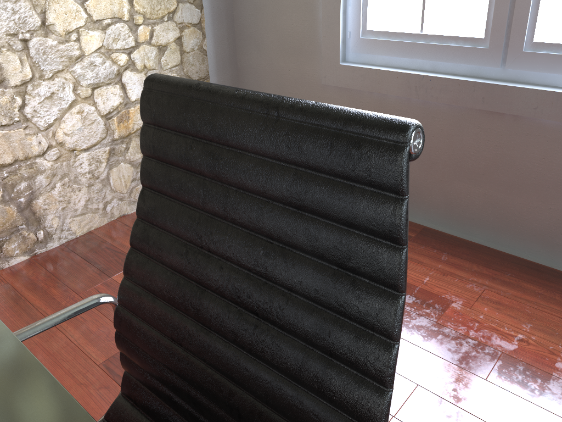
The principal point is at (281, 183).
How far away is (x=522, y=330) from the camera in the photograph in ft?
5.38

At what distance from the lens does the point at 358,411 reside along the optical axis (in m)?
0.52

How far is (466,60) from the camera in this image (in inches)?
79.7

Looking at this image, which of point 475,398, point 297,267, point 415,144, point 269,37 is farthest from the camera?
point 269,37

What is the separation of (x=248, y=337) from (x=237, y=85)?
7.88 ft

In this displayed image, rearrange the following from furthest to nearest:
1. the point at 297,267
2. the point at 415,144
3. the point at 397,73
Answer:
the point at 397,73, the point at 297,267, the point at 415,144

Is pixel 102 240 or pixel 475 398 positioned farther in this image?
pixel 102 240

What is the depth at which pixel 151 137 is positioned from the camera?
70 centimetres

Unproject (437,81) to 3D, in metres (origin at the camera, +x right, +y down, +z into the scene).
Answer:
(0.66, -0.44, 2.06)

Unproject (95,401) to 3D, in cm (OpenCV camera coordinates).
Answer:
(-55, 64, 144)

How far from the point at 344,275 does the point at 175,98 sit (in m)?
0.32

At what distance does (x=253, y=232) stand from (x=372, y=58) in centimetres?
190

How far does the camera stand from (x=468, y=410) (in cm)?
136

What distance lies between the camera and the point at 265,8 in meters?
2.55

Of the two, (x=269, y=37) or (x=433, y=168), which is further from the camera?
(x=269, y=37)

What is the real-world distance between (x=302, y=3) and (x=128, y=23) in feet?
2.74

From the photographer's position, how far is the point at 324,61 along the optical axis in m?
2.41

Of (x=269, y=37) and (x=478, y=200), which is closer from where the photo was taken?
(x=478, y=200)

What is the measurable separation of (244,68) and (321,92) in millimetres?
557

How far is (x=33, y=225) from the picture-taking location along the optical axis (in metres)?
2.13

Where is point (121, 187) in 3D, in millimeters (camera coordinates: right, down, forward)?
(-798, 16, 2431)

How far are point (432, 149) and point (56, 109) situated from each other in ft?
5.44

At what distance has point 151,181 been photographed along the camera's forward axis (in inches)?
28.7
